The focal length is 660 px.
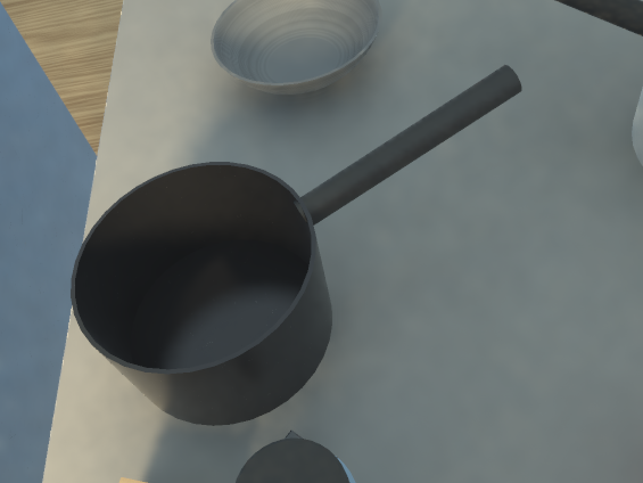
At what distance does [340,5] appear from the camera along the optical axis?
69.2 cm

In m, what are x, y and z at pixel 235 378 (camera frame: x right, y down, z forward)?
(-0.055, 0.086, 0.412)

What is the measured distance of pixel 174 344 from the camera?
1.673 ft

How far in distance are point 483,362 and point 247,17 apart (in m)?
0.436

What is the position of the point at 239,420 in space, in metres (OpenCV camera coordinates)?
(-0.059, 0.128, 0.466)

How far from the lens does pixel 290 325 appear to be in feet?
1.354

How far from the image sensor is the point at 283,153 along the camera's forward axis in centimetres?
61.7

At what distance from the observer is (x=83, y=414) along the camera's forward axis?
491 millimetres

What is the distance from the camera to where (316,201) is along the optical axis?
0.453m

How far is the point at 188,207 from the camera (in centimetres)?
52.2

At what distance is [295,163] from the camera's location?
60.7 cm

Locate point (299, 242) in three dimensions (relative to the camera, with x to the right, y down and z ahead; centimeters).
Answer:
(-1.7, 0.1, 51.5)

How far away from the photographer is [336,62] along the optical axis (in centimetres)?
67.4
